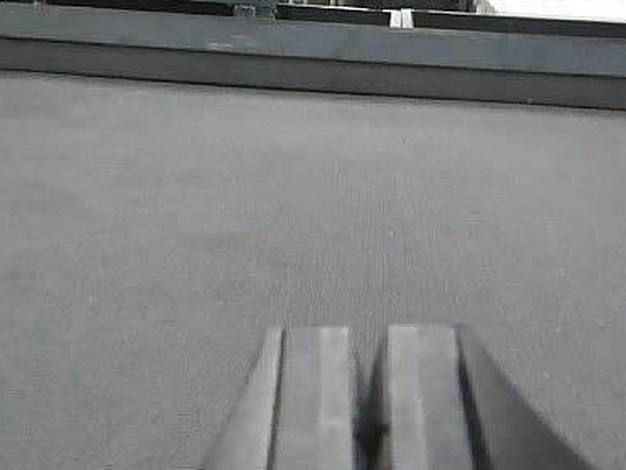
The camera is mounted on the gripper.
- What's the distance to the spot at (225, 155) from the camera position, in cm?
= 73.3
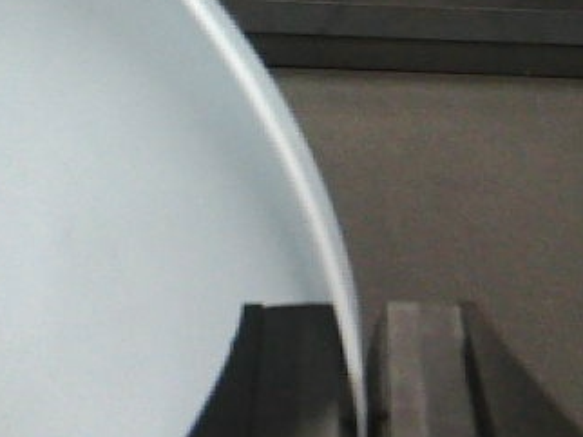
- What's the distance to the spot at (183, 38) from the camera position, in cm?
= 12.4
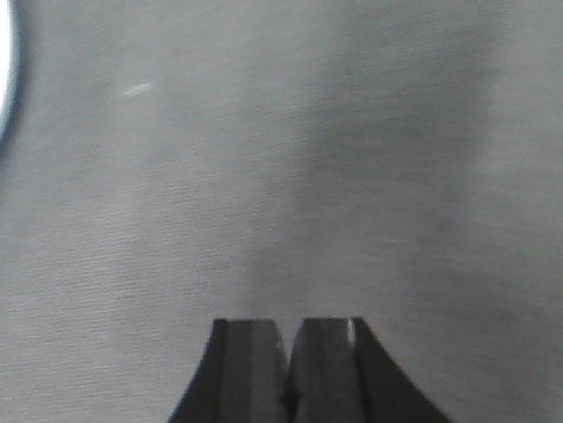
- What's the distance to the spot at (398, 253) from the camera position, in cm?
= 21.0
